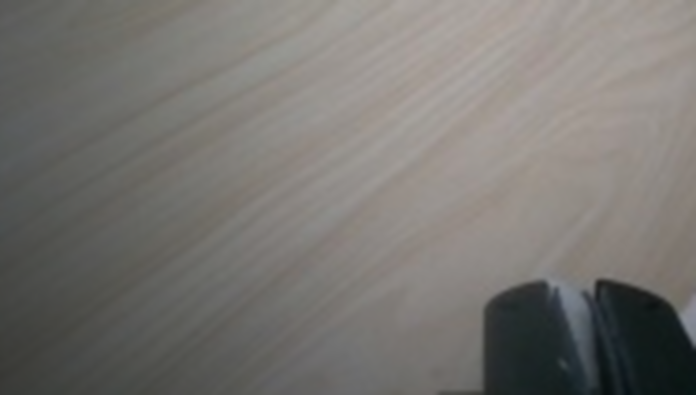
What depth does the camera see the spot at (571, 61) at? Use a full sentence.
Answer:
The picture puts the spot at (571, 61) at a depth of 34.7 centimetres.
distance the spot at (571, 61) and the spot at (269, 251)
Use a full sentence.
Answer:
A string stretched from the spot at (571, 61) to the spot at (269, 251) would measure 16.5 centimetres.
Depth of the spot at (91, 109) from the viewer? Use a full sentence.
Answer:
Relative to the camera, the spot at (91, 109) sits at a depth of 29.9 centimetres.
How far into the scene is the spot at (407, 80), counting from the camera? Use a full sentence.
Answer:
From where the picture was taken, the spot at (407, 80) is about 32.7 centimetres away.
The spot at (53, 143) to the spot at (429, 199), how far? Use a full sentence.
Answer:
The spot at (53, 143) and the spot at (429, 199) are 12.3 centimetres apart.
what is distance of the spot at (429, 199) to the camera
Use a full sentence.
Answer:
The spot at (429, 199) lies at roughly 28.5 centimetres from the camera.
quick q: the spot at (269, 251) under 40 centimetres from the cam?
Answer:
yes
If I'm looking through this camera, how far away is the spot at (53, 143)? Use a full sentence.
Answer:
The camera is separated from the spot at (53, 143) by 28.7 centimetres.
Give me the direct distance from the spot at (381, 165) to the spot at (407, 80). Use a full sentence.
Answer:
The straight-line distance between the spot at (381, 165) and the spot at (407, 80) is 5.0 centimetres.
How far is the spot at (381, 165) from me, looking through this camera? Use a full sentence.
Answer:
The camera sees the spot at (381, 165) at a depth of 29.3 centimetres.
